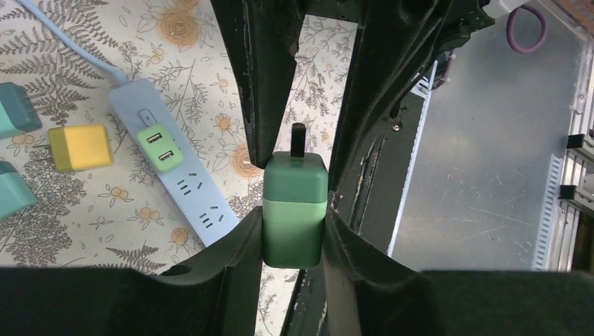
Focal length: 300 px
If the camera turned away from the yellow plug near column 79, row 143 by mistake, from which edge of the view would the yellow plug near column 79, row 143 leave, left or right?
left
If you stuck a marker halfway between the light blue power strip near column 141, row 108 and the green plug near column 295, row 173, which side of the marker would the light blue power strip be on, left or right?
left
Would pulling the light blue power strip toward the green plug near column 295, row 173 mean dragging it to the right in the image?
yes
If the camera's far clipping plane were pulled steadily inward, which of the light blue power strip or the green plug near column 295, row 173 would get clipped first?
the light blue power strip
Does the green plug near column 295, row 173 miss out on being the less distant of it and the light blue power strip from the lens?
no
